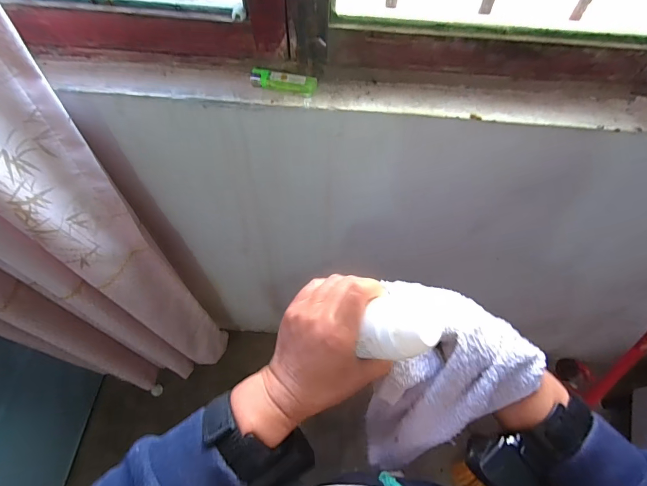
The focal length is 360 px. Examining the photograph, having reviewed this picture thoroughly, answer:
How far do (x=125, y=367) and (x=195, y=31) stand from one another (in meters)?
0.79

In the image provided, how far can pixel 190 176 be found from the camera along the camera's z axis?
576 mm

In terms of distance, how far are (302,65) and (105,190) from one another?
30.9 centimetres

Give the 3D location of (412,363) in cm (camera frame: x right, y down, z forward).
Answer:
(7.4, 10.0, 30.4)

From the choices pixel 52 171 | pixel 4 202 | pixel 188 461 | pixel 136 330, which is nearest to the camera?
pixel 188 461

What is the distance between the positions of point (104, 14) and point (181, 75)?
0.09m

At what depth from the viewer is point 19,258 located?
1.538ft

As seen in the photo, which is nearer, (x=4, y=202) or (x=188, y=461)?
(x=188, y=461)

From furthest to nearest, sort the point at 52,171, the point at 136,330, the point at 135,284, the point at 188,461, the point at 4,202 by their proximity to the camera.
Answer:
the point at 136,330, the point at 135,284, the point at 52,171, the point at 4,202, the point at 188,461

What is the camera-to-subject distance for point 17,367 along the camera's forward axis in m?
0.83

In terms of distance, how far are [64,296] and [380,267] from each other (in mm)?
528

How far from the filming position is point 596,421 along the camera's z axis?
0.928 feet

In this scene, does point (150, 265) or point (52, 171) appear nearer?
point (52, 171)

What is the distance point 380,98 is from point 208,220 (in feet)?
1.31

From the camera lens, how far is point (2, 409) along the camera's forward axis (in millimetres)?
796

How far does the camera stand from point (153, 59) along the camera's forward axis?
0.45m

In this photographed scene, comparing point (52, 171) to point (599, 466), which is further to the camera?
point (52, 171)

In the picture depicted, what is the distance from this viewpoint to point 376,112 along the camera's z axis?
0.43m

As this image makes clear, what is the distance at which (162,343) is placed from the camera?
822 mm

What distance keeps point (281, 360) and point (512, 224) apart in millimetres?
486

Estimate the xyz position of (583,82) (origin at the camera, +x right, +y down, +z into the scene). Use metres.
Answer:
(0.309, -0.191, 0.433)

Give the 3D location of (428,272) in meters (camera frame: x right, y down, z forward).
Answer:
(0.204, 0.057, 0.710)

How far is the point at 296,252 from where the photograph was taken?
0.71 m
